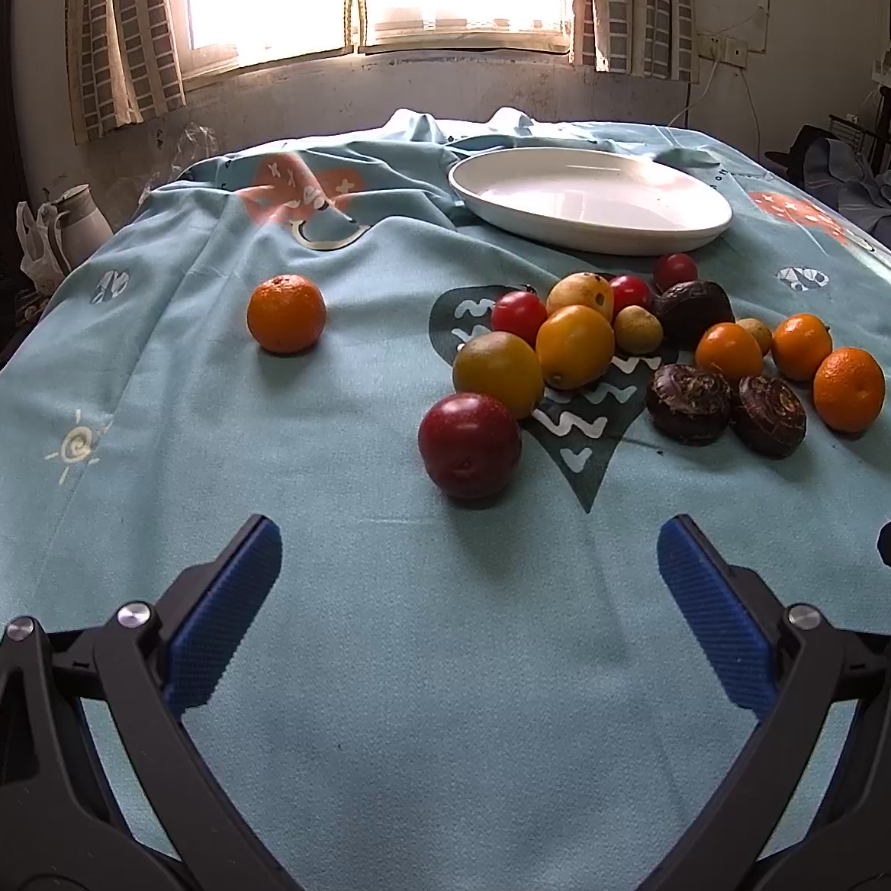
To pick up the dark red plum, how wide is it across, in meters? -> Approx. 0.037 metres.
Which is closer: the blue tablecloth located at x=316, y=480, the white jug? -> The blue tablecloth.
Next: the dark red plum or the empty white plate, which is closer to the camera? -> The dark red plum.
